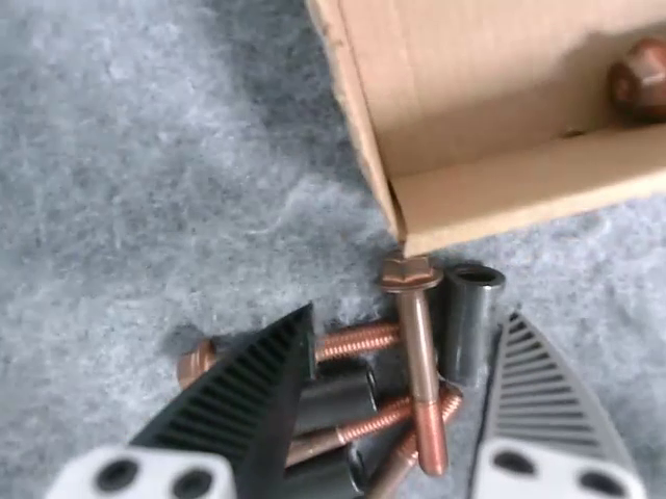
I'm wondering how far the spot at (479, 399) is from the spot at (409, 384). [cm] About 3.1cm.
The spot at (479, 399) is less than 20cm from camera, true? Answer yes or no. Yes.
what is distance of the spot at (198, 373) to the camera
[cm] About 15.3cm.
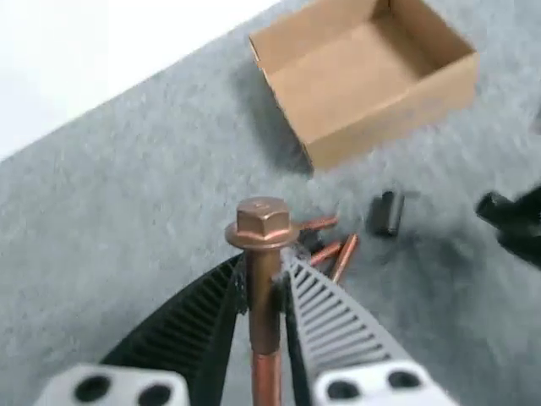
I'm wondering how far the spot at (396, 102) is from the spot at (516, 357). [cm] About 19.9cm.
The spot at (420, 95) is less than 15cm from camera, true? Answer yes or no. No.
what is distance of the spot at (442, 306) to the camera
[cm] About 27.5cm.
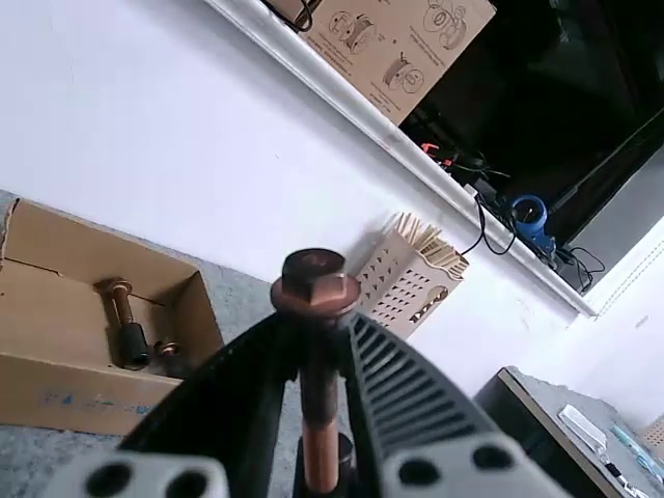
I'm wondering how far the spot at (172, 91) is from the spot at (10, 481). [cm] About 37.9cm.
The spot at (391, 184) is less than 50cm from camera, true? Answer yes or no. No.
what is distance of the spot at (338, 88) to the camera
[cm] About 57.1cm.
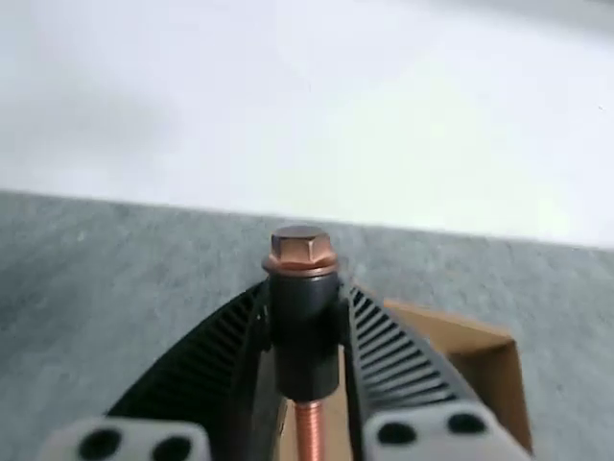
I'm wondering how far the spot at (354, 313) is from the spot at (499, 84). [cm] About 29.7cm.
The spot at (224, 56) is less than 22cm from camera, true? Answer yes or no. No.
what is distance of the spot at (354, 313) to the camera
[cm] About 11.7cm.
